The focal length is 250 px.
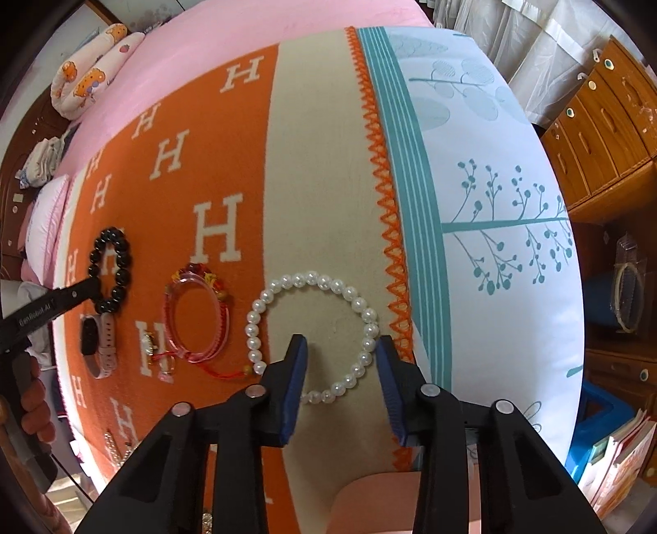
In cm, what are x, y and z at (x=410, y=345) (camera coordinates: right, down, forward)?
(3.3, 2.9, 11.2)

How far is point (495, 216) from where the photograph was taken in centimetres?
11.1

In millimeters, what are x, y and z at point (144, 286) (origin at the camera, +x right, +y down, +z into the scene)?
(-142, 3, 144)

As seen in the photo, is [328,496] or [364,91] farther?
[364,91]

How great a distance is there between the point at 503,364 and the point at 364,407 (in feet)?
0.242

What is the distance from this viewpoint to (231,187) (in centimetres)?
13.7

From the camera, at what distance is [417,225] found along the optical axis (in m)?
0.117

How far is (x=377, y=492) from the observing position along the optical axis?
100mm

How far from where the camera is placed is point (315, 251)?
0.405 ft

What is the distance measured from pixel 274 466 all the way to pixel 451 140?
0.215 m

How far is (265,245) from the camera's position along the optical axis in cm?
12.9

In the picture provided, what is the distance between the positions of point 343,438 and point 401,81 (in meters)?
0.222

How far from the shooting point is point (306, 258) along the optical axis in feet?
0.406

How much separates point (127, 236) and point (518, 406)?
301 millimetres

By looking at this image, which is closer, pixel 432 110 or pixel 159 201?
pixel 432 110

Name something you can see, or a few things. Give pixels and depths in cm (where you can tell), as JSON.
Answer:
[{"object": "pink bangle", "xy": [172, 324]}, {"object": "patterned white-teal sheet", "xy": [492, 205], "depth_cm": 11.2}, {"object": "pearl bracelet", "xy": [267, 296]}, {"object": "pearl chain", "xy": [112, 447]}, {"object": "small charm bracelet", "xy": [150, 349]}]

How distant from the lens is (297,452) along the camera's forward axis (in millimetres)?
113

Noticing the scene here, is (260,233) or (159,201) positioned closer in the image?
(260,233)
